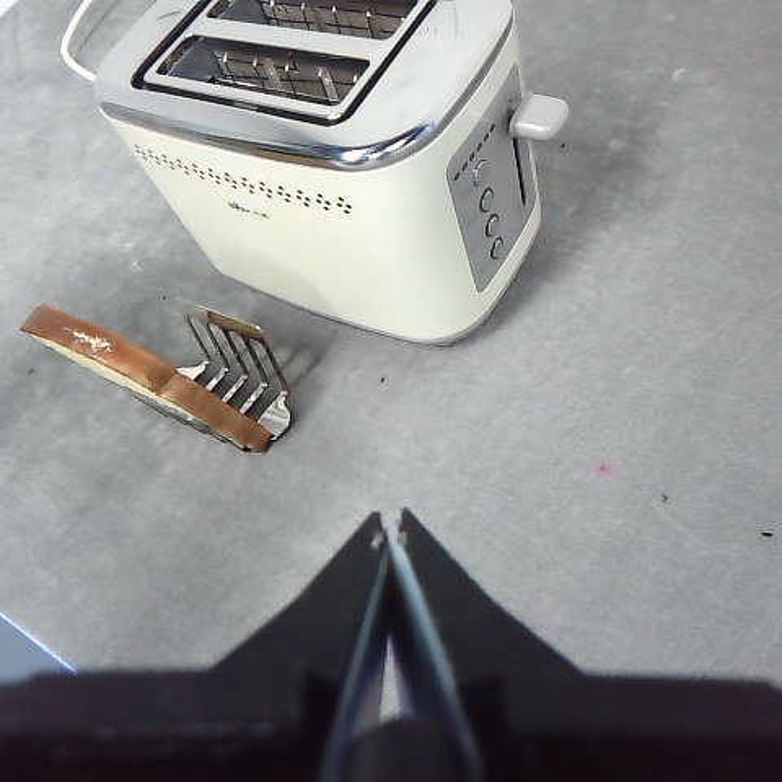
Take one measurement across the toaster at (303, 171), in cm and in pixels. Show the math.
Physical span ≈ 24.8 cm
Endpoints: (145, 171), (535, 171)
Span in pixels = 535 − 145 = 390 px
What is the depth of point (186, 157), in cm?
43.1
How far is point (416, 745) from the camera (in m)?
0.072
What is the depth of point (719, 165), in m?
0.518
